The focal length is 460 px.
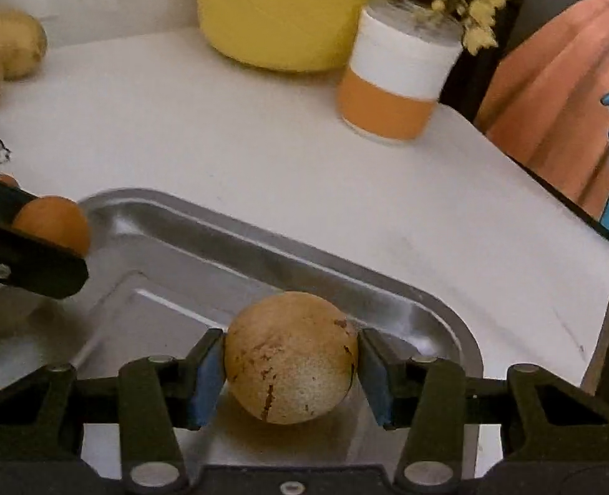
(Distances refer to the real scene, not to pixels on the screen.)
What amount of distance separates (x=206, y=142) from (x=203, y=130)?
0.017 m

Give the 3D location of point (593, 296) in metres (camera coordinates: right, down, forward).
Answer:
(0.208, 0.037, 0.289)

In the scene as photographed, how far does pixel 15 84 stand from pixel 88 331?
9.67 inches

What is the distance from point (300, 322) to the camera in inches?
5.25

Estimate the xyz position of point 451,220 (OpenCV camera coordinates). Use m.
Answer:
(0.100, -0.018, 0.307)

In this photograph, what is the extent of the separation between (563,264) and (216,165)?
0.255 m

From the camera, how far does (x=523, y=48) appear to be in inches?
22.05

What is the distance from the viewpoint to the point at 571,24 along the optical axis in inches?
19.56

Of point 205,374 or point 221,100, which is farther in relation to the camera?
point 221,100

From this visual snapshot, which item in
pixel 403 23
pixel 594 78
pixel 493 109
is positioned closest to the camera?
pixel 403 23

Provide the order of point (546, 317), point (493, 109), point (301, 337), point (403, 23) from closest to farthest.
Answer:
point (301, 337) → point (546, 317) → point (403, 23) → point (493, 109)

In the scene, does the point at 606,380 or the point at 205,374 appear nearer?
the point at 205,374

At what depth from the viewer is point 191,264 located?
0.215 meters

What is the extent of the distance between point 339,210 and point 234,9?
0.198 m

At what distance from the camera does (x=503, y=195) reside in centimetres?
35.6

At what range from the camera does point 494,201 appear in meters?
0.343

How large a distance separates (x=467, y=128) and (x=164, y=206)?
33.2 cm

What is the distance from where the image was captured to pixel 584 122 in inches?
21.31

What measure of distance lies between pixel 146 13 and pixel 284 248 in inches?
13.42

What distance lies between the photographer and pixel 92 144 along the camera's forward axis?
0.267 meters

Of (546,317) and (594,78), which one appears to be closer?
(546,317)

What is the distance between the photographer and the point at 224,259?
220 millimetres

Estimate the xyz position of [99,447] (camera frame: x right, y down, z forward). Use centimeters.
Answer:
(-6.7, 6.7, 13.4)
